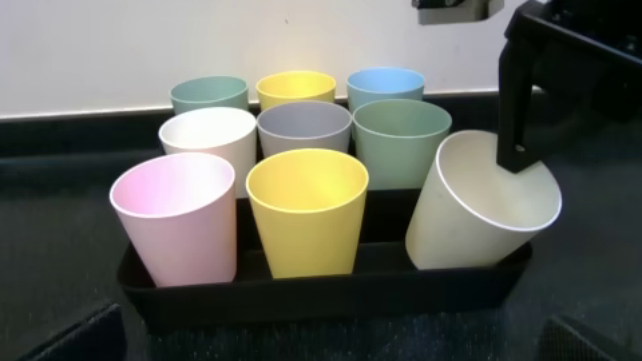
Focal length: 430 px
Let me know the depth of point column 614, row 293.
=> Approximately 30.2 cm
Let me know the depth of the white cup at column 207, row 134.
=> Approximately 36.1 cm
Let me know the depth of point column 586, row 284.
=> Approximately 31.0 cm
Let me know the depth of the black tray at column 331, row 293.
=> Approximately 26.8 cm
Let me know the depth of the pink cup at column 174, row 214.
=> Approximately 23.8 cm
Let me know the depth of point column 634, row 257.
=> Approximately 33.3 cm
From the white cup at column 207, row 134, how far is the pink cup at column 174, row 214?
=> Approximately 13.6 cm
